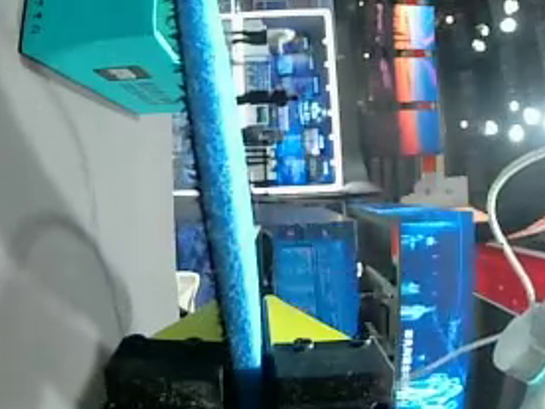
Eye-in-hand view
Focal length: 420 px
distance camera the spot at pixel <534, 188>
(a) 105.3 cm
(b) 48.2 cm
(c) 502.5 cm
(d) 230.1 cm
c
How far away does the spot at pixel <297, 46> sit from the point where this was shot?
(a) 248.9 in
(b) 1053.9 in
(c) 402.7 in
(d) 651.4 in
a
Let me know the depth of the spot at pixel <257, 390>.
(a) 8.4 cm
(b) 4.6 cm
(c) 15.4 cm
a
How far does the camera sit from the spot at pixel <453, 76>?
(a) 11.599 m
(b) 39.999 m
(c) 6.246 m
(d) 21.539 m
c
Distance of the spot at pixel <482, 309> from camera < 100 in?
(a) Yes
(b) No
b
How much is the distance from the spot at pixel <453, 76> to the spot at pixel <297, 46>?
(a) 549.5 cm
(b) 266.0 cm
b
